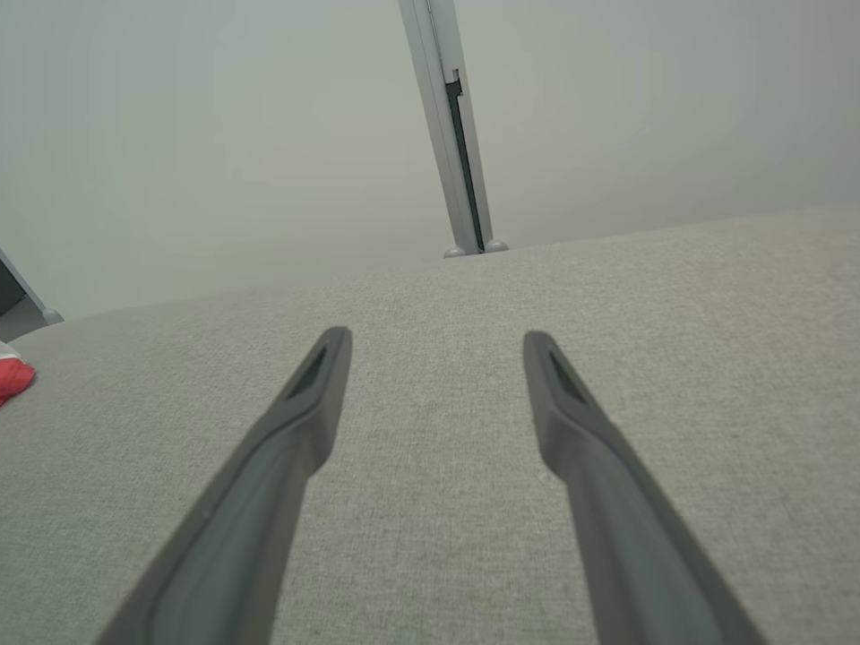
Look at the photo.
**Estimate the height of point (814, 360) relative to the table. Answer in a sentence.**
It's 0.0 cm up.

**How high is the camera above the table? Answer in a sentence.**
It's 17.9 cm up.

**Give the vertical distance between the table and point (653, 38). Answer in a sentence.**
It's 11.1 cm up.

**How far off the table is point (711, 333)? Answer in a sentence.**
Its height is 0.0 cm.

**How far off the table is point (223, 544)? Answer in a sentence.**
It's 12.9 cm up.

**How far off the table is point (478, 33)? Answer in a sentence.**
It's 15.7 cm up.

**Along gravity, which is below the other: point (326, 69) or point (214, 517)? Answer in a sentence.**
Point (214, 517) is lower.

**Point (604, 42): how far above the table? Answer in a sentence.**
Its height is 11.7 cm.

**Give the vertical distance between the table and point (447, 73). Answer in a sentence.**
Its height is 12.0 cm.

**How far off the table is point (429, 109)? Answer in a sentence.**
It's 8.2 cm up.

